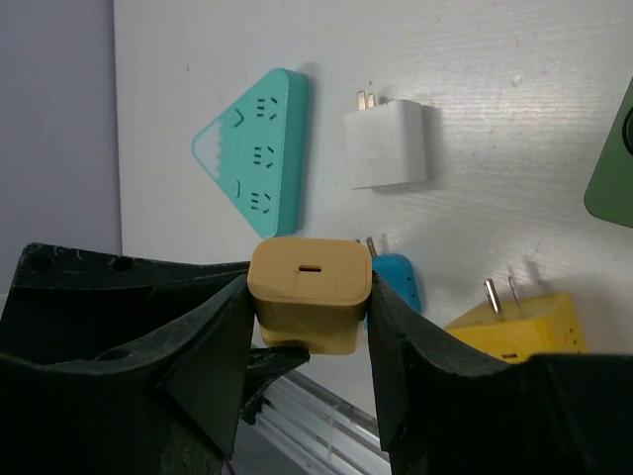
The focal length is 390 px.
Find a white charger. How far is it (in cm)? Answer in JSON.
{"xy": [386, 146], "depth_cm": 26.6}
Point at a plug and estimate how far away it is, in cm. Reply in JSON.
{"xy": [310, 287], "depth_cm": 13.0}
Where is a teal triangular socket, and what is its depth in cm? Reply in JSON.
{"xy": [257, 149], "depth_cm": 35.2}
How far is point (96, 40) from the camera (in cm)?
59.3
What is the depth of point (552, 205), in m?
0.23
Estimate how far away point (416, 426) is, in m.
0.07
